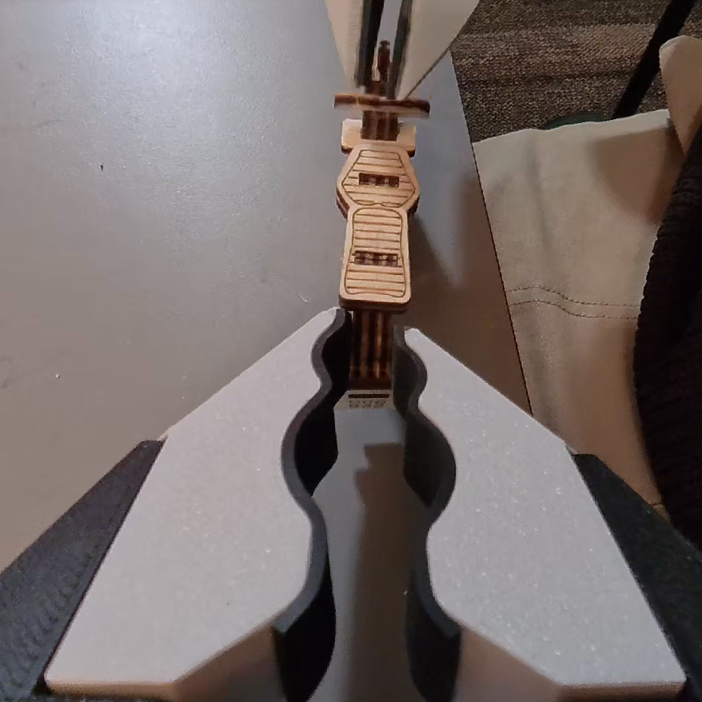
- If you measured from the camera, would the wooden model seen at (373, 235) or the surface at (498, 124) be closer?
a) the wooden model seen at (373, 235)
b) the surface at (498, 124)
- a)
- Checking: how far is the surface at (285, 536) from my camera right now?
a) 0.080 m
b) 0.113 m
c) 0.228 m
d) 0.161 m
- a)
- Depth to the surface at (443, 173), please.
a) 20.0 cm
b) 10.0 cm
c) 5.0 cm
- a)
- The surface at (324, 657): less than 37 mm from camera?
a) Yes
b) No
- b)
